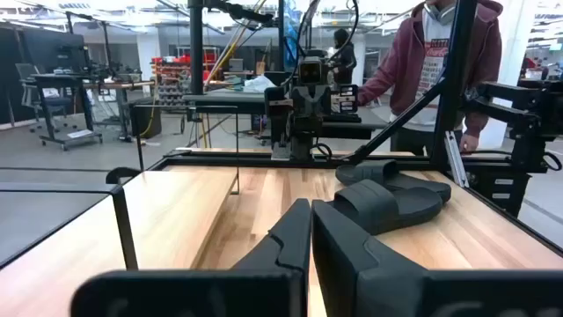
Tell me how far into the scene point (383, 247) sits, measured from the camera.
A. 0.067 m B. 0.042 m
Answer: A
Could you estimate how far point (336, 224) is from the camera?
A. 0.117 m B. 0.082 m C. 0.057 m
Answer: B
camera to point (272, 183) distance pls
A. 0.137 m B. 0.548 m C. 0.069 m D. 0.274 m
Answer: B
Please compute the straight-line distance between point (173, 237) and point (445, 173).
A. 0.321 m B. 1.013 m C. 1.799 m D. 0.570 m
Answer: D
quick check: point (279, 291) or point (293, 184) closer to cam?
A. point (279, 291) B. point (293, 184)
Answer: A
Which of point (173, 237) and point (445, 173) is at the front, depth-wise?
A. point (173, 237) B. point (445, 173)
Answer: A
